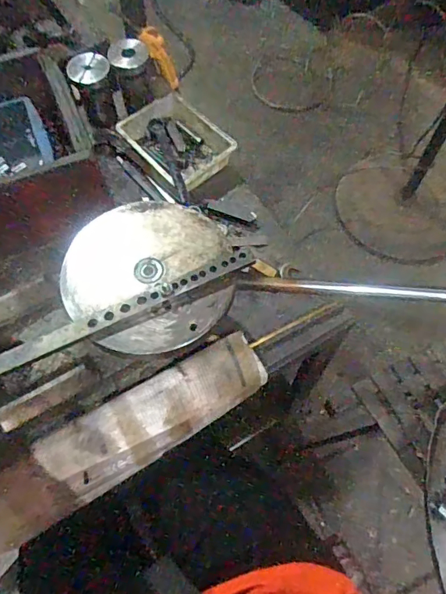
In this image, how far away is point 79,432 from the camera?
0.536 meters

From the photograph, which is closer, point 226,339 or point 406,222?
point 226,339

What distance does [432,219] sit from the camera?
162.5 centimetres

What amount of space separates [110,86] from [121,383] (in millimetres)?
491

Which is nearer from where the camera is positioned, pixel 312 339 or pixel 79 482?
pixel 79 482

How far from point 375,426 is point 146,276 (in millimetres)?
357

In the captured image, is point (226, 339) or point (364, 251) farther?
point (364, 251)

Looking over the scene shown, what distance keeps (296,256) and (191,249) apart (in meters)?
1.155

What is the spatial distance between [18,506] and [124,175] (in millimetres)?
512

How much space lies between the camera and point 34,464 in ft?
1.714

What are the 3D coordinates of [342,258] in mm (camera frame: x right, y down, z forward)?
(442, -144, 1672)

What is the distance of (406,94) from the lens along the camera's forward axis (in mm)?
1464

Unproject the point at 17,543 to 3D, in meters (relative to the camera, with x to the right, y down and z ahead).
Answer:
(-0.240, 0.289, 0.527)

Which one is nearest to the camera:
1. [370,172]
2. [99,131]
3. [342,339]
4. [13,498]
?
[13,498]

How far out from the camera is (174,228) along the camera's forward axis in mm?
529

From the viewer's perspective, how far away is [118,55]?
0.731m

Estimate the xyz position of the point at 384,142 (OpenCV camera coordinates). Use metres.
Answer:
(0.548, -0.524, 1.527)

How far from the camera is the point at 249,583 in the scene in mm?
478

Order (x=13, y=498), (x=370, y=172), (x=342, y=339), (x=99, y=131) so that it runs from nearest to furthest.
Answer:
(x=13, y=498)
(x=342, y=339)
(x=99, y=131)
(x=370, y=172)

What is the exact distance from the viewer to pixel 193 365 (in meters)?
0.559

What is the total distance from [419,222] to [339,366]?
3.936 ft

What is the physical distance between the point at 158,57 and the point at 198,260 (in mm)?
534

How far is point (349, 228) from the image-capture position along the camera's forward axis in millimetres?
1649
